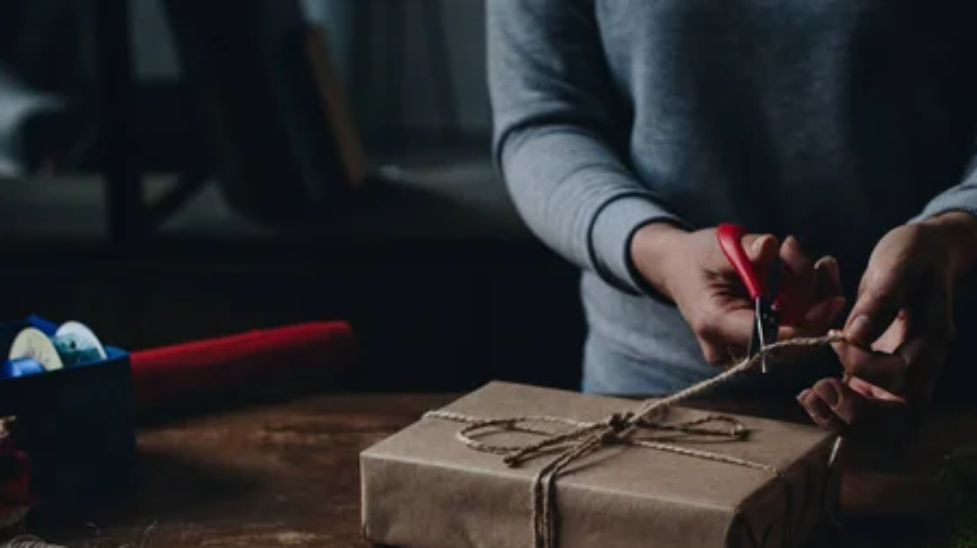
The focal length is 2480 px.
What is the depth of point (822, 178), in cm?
207.9
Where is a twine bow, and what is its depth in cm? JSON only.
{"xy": [611, 438], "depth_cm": 163.7}
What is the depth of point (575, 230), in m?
1.99
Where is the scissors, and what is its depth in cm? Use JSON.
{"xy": [754, 289], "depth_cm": 171.8}
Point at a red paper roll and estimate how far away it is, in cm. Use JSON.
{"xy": [243, 364], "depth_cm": 196.7}
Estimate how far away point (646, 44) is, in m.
2.06
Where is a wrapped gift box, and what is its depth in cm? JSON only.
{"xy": [601, 492], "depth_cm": 155.3}
